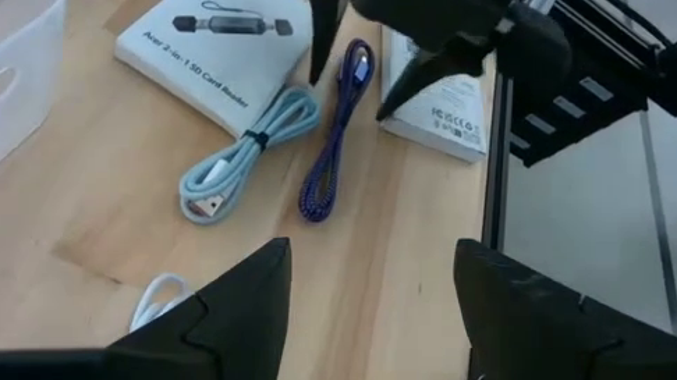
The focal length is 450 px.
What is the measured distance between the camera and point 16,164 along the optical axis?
0.202 metres

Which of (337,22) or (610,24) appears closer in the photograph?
(337,22)

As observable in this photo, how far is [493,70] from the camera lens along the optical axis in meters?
0.410

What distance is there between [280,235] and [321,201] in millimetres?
33

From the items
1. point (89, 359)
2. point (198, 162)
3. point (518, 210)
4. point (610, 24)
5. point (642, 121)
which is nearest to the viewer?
point (89, 359)

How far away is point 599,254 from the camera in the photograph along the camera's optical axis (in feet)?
5.806

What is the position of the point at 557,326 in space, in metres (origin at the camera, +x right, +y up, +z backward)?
(0.032, -0.020, -0.066)

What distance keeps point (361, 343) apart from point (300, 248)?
61mm

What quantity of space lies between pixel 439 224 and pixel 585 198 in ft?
6.049

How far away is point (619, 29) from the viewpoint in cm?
52.4

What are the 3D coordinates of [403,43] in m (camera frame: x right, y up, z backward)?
(0.050, 0.112, -0.344)

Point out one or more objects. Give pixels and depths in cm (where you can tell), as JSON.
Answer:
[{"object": "white printed card-reader box", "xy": [215, 39], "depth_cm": 26.3}, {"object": "pale-blue coiled cable", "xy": [244, 157]}]

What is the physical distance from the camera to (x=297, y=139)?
0.279 meters

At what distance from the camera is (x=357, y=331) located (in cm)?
24.7

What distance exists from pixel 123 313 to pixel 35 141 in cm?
9.2

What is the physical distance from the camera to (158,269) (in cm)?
21.3

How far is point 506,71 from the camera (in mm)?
239

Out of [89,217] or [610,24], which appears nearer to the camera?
[89,217]
